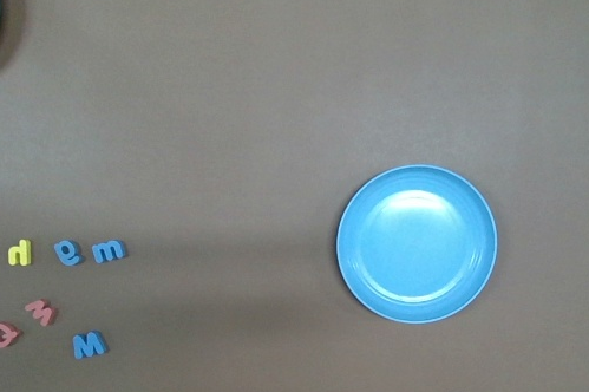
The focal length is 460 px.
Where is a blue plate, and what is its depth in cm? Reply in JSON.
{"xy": [416, 240], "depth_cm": 58.4}
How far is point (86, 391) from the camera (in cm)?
60.9
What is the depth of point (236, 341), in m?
0.602
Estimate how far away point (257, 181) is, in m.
0.580
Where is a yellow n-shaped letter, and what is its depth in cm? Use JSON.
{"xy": [20, 253], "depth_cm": 58.2}
